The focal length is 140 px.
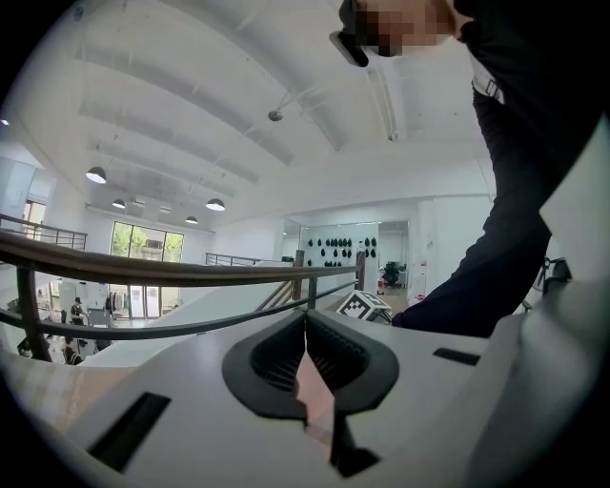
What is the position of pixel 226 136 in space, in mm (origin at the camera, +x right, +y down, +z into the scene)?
(-1842, -2491, 2737)

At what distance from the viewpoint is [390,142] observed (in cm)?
229.4

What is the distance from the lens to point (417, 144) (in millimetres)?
1982

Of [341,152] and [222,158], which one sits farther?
[222,158]

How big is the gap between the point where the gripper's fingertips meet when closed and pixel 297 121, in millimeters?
3335

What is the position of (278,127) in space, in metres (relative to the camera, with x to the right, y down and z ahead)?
(-0.532, -2.417, 2.556)

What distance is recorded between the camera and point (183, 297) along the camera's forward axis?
223.59 inches

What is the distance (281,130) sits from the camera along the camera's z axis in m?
2.636

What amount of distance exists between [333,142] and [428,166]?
6.319 feet

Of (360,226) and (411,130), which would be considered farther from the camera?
(360,226)

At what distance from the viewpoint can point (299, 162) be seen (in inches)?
141.97

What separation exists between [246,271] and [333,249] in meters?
4.426

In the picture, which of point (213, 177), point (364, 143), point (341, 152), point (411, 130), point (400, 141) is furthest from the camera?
point (213, 177)

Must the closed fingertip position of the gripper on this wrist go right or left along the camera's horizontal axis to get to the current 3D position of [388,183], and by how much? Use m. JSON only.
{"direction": "right", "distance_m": 1.518}

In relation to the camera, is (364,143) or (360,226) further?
(360,226)

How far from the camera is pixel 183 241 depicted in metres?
5.676

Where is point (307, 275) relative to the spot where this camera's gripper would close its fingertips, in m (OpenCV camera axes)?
(0.016, 0.189, 0.882)

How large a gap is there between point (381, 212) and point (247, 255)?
443.6 cm

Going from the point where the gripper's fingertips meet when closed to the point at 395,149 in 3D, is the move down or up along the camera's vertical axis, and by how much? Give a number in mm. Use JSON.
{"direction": "up", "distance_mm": 1846}

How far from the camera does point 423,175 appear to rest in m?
1.932

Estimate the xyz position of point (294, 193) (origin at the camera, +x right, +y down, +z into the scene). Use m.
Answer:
(-0.229, -1.235, 3.555)

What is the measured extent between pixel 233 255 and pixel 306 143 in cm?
456.5

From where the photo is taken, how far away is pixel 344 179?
110.90 inches

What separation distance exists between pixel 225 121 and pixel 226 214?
4.051 metres

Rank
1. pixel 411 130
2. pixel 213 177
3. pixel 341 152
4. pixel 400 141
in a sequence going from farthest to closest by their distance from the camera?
pixel 213 177
pixel 341 152
pixel 400 141
pixel 411 130

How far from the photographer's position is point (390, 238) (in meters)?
6.599

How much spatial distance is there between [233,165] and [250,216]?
1703 mm
